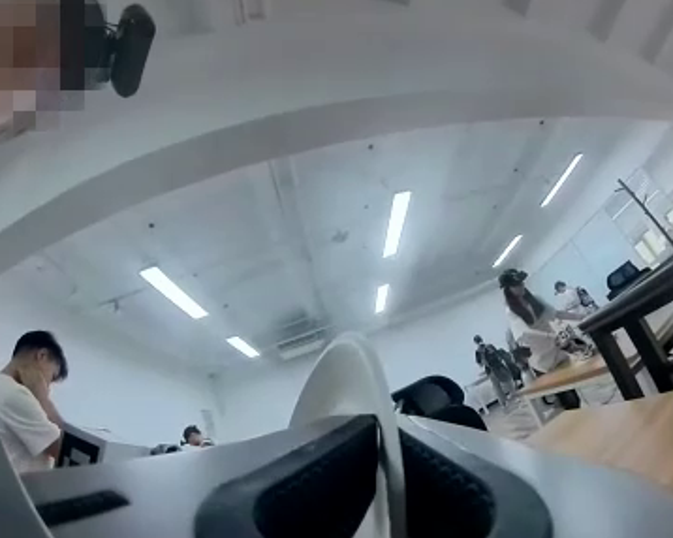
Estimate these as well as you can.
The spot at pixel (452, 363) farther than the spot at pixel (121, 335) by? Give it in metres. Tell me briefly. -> The spot at pixel (452, 363) sits 1.72 m further back.
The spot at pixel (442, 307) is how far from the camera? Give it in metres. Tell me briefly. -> About 6.40 m from the camera.
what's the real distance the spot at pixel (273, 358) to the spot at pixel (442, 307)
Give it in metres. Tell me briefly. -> Straight line: 4.13 m.
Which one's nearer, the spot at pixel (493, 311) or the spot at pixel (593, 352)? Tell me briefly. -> That's the spot at pixel (593, 352).
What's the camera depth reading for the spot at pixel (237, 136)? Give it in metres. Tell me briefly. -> Approximately 1.13 m.
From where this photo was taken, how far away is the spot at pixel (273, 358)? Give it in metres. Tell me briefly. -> Around 6.35 m.
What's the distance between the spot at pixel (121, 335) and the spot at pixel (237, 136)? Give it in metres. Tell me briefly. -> They're about 4.42 m apart.
